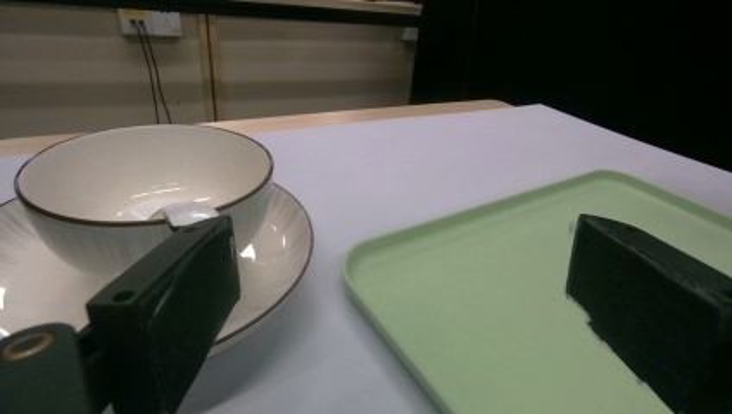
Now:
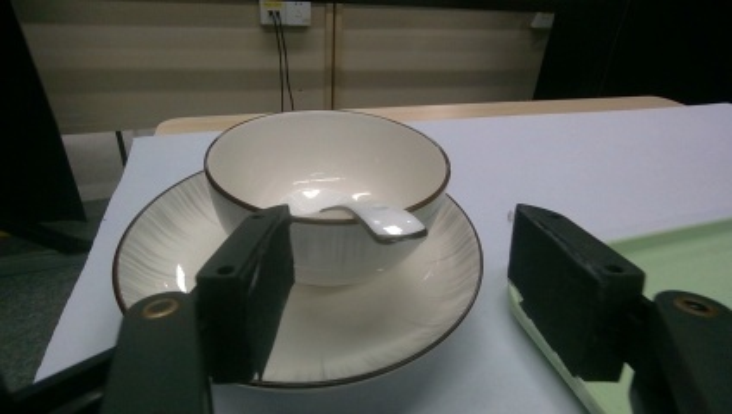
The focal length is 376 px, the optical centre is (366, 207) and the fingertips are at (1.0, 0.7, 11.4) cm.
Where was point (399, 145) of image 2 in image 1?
[235, 151]
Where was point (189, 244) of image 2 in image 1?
[14, 268]
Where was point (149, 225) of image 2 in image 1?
out of view
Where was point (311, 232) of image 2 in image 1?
[130, 234]
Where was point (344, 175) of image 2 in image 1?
[186, 184]
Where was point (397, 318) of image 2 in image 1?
[240, 306]
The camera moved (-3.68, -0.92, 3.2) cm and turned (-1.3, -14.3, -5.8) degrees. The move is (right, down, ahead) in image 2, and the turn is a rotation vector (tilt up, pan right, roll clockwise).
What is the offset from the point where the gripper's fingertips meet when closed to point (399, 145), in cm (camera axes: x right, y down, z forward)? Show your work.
Same point in image 1: (235, 151)
Lens distortion: small
With the camera's turn undone = (235, 151) rotated by (1.3, 14.3, 5.8) degrees = (340, 138)
Parallax in x = 340 − 399 = -59 px
Pixels from centre = 340 − 366 = -26 px
Depth = (focal length × move right − pixels from centre × move ahead) / parallax = (376 × (-3.68) − (-26) × 3.2) / (-59) = (-1383.68 − (-83.2)) / (-59) = -1300.48 / (-59) = 22.0 cm
Right of the camera = (x − centre x) × depth / focal length = (399 − 366) × 22.0 / 376 = 1.9 cm
Down from the camera = (y − centre y) × depth / focal length = (145 − 207) × 22.0 / 376 = -3.6 cm
Offset = (right, down, depth) − fingertips = (1.9, -3.6, 22.0) − (1.0, 0.7, 11.4) = (0.9, -4.3, 10.6) cm
Is that point where the fingertips would close? no
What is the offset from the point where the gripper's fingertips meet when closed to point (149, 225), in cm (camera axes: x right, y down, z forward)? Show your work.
Same point in image 1: out of view, so can't triangulate
Depth by eye ≈ 19.7 cm
Right of the camera = (x − centre x) × depth / focal length = (149 − 366) × 19.7 / 376 = -11.4 cm
Down from the camera = (y − centre y) × depth / focal length = (225 − 207) × 19.7 / 376 = 0.9 cm
Offset = (right, down, depth) − fingertips = (-11.4, 0.9, 19.7) − (1.0, 0.7, 11.4) = (-12.4, 0.2, 8.3) cm
Is that point where the fingertips would close? no
